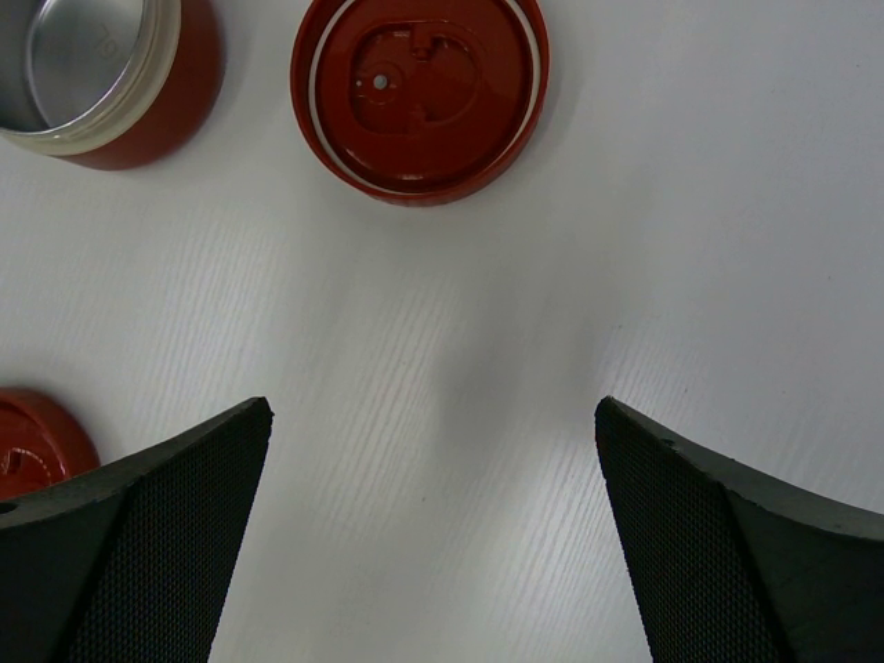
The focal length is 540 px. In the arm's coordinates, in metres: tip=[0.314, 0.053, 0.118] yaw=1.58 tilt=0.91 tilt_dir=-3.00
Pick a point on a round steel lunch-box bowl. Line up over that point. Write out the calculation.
Round steel lunch-box bowl: pixel (75, 75)
Going straight down, the gripper lands at: (467, 384)
Error right in the picture ~ -0.206 m
Error up in the picture ~ 0.158 m
Picture right, in the arm's axes = (cos(yaw), sin(yaw)) = (cos(1.58), sin(1.58)) = (-0.009, 1.000)
Picture up, in the arm's axes = (-sin(yaw), cos(yaw)) = (-1.000, -0.009)
Move = error right * picture right + error up * picture up = -0.206 * (-0.009, 1.000) + 0.158 * (-1.000, -0.009) = (-0.156, -0.207) m
New position = tip + move = (0.314, 0.053) + (-0.156, -0.207) = (0.158, -0.154) m
Distance to move = sqrt((-0.156)**2 + (-0.207)**2) = 0.259 m
Already lined up (within 0.02 m)? 0.259 >= 0.02, so no
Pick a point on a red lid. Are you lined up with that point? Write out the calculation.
Red lid: pixel (419, 95)
Going straight down, the gripper lands at: (467, 384)
Error right in the picture ~ -0.023 m
Error up in the picture ~ 0.134 m
Picture right, in the arm's axes = (cos(yaw), sin(yaw)) = (cos(1.58), sin(1.58)) = (-0.009, 1.000)
Picture up, in the arm's axes = (-sin(yaw), cos(yaw)) = (-1.000, -0.009)
Move = error right * picture right + error up * picture up = -0.023 * (-0.009, 1.000) + 0.134 * (-1.000, -0.009) = (-0.134, -0.024) m
New position = tip + move = (0.314, 0.053) + (-0.134, -0.024) = (0.180, 0.029) m
Distance to move = sqrt((-0.134)**2 + (-0.024)**2) = 0.136 m
Lined up (within 0.02 m)? 0.136 >= 0.02, so no
